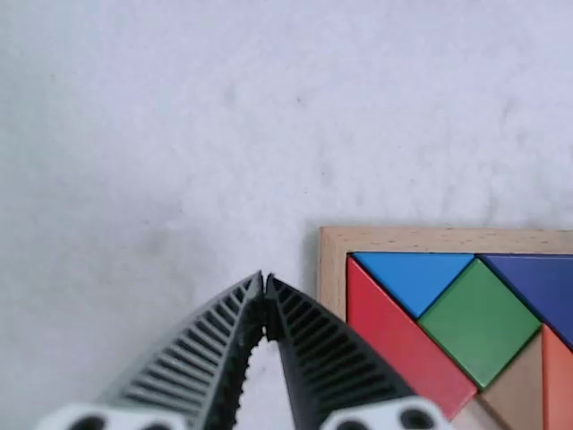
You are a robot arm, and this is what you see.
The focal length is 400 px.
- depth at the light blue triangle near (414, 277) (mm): 150
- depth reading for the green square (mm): 149
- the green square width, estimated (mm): 33
